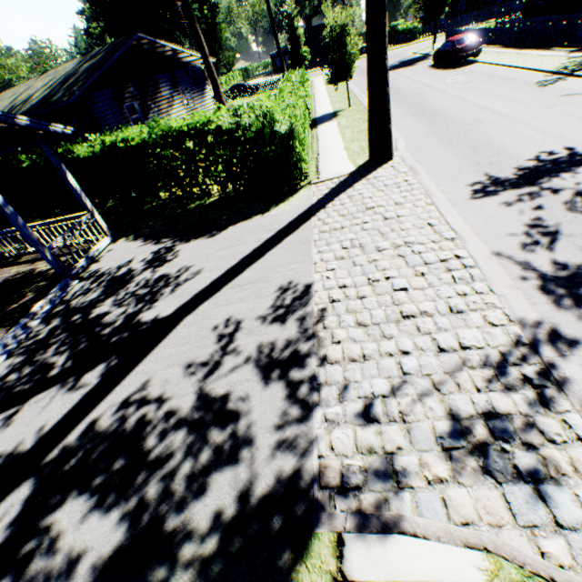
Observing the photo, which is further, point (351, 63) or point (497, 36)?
point (497, 36)

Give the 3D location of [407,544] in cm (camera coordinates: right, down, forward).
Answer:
(115, 250, 287)

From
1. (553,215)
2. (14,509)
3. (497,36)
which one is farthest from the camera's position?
(497,36)

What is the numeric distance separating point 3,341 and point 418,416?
9.32 m

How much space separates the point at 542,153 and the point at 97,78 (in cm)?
2200

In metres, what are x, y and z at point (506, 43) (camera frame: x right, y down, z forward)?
(17.23, -19.77, 23.22)

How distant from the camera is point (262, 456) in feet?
12.8

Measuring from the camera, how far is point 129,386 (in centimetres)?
537

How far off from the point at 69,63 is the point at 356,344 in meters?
30.1

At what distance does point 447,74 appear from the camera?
20.7 meters

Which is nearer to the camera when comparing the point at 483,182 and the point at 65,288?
the point at 483,182

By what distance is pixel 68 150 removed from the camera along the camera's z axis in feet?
40.6

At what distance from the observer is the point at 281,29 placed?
78.1m

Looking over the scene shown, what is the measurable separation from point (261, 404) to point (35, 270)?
10618 mm

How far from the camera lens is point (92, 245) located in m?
10.9

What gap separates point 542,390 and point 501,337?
2.88 feet

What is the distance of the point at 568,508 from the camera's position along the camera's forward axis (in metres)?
2.85

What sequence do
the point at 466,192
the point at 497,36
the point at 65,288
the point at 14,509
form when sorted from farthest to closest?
the point at 497,36
the point at 65,288
the point at 466,192
the point at 14,509

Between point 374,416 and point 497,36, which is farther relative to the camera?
point 497,36

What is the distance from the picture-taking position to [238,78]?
208 ft

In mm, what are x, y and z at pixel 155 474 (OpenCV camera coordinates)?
(-1891, 2548, 4047)

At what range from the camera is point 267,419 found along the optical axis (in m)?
4.28

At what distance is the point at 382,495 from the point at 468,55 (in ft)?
96.3
